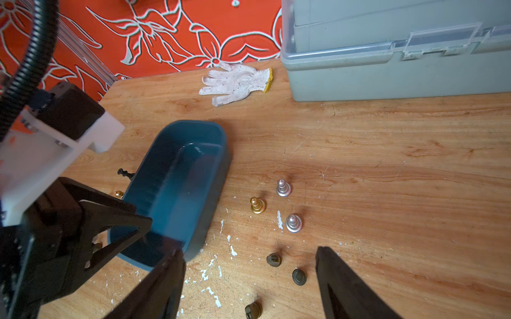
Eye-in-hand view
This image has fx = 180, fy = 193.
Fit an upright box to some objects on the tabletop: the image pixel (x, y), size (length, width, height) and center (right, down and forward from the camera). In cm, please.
- gold chess pawn: [258, 205], [2.4, 1.3, 3.9], [0.5, 7.2, 30.1] cm

